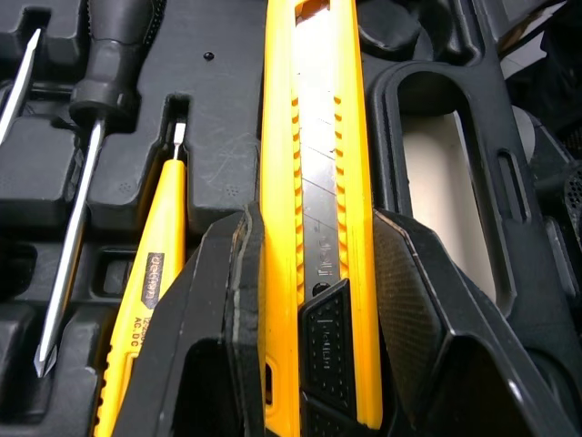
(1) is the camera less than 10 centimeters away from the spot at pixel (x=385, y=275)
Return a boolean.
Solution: True
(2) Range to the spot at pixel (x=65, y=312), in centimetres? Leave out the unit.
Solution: 9.7
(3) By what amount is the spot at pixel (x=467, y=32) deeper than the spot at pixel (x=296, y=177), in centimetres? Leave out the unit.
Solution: 5.1
